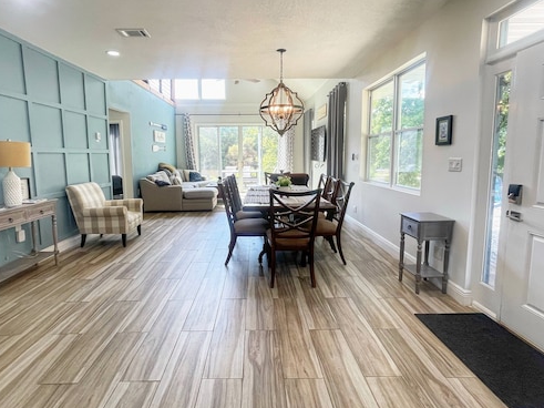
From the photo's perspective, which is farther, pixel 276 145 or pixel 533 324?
pixel 276 145

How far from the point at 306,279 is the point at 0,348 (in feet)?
7.91

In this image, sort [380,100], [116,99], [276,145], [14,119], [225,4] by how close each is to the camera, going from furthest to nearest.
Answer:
[276,145]
[116,99]
[380,100]
[14,119]
[225,4]

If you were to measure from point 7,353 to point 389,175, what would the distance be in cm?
410

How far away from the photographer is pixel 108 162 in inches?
198

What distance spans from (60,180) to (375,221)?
4.39m

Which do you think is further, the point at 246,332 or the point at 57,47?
the point at 57,47

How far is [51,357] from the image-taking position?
1823 millimetres

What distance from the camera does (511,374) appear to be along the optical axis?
1752 millimetres

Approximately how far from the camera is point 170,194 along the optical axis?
6.60 metres

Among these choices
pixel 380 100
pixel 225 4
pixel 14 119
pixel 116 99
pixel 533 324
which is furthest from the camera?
pixel 116 99

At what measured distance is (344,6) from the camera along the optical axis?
8.17 ft

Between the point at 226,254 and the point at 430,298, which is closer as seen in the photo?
the point at 430,298

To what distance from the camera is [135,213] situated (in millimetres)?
4342

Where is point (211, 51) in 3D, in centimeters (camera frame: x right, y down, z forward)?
(-77, -192, 357)

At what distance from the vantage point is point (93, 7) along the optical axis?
94.3 inches

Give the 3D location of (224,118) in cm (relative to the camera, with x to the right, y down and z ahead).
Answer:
(-156, -280, 929)

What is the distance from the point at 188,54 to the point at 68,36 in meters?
1.31

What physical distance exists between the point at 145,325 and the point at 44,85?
330 cm

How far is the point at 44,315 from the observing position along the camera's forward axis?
229 cm

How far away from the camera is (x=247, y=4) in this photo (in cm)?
244

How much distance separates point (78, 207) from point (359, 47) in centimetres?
422

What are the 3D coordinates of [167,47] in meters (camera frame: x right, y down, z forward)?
(-1.25, -1.88, 3.36)
